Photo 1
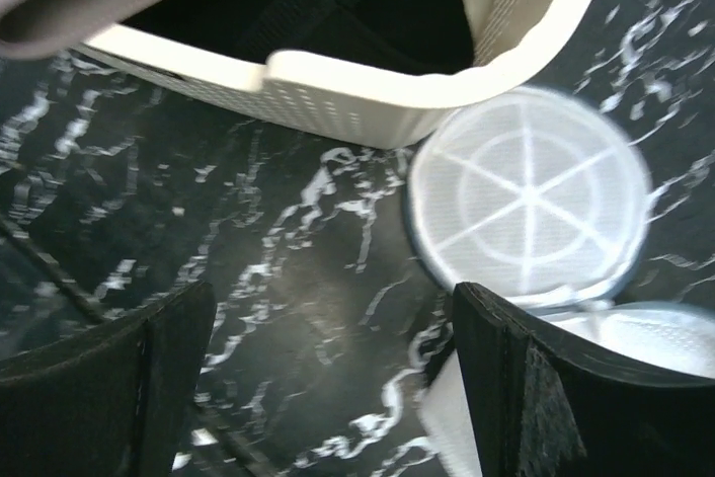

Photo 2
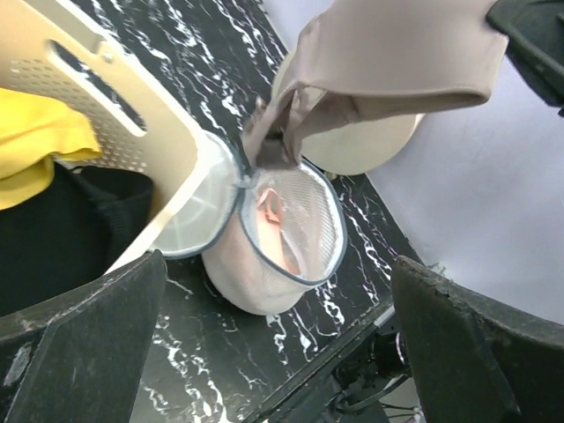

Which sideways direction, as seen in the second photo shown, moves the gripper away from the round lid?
Right

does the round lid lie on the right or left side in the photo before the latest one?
Right

